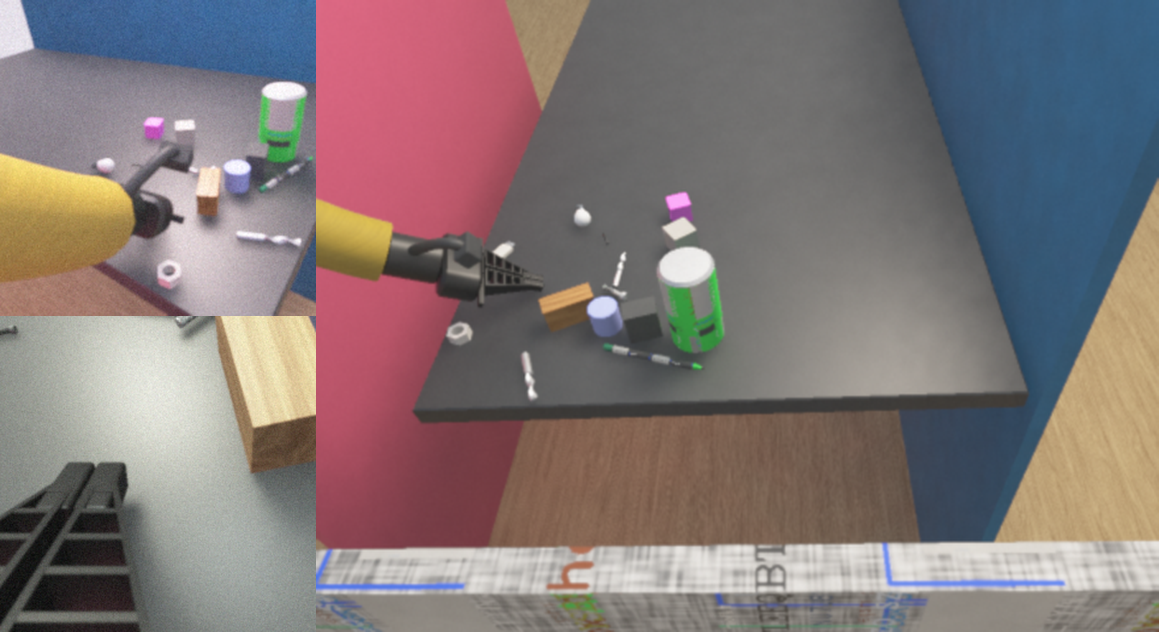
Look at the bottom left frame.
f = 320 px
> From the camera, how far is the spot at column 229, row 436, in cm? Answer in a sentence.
In this image, the depth of the spot at column 229, row 436 is roughly 13.2 centimeters.
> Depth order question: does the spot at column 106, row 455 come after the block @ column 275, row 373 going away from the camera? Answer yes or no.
Yes
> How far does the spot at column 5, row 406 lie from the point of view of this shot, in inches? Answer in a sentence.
Measured from the camera, the spot at column 5, row 406 is 6.6 inches away.
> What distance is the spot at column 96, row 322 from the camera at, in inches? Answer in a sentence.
From where the picture was taken, the spot at column 96, row 322 is about 7.0 inches away.
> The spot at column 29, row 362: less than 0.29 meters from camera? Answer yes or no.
Yes
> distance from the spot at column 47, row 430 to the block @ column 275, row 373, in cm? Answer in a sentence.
A string stretched from the spot at column 47, row 430 to the block @ column 275, row 373 would measure 10.7 centimeters.
